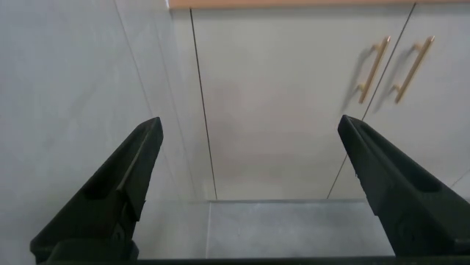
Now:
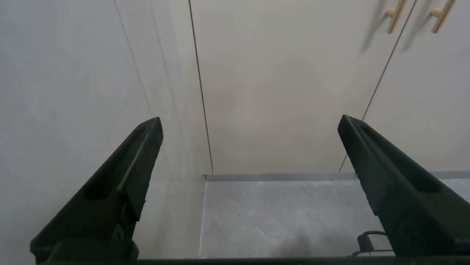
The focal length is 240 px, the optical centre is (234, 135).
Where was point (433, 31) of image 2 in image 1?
[396, 101]
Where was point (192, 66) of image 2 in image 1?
[201, 125]
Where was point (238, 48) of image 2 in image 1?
[238, 112]
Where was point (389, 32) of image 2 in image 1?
[360, 102]
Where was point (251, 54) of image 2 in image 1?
[249, 117]
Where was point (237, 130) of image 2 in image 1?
[238, 169]
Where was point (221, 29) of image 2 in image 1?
[225, 100]
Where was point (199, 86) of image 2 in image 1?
[206, 138]
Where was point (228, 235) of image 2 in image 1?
[230, 254]
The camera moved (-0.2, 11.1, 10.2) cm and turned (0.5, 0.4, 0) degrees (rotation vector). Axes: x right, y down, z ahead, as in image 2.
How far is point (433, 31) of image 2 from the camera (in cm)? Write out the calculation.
Same point in image 1: (396, 101)
Lens distortion: small
With the camera's turn undone = (396, 101) rotated by (-0.5, -0.4, 0) degrees = (393, 103)
Disparity in y = 103 - 31 = 72 px
Pixels from centre = 103 - 135 = -32 px
Depth = (focal length * move down - pixels from centre * move ahead) / disparity = (240 * 11.1 - (-32) * 10.2) / 72 = (2664 - (-326.4)) / 72 = 2990.4 / 72 = 41.5 cm
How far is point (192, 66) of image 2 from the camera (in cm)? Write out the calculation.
Same point in image 1: (201, 125)
Lens distortion: small
With the camera's turn undone = (201, 125) rotated by (-0.5, -0.4, 0) degrees = (199, 127)
Disparity in y = 127 - 66 = 61 px
Pixels from centre = 127 - 135 = -8 px
Depth = (focal length * move down - pixels from centre * move ahead) / disparity = (240 * 11.1 - (-8) * 10.2) / 61 = (2664 - (-81.6)) / 61 = 2745.6 / 61 = 45.0 cm
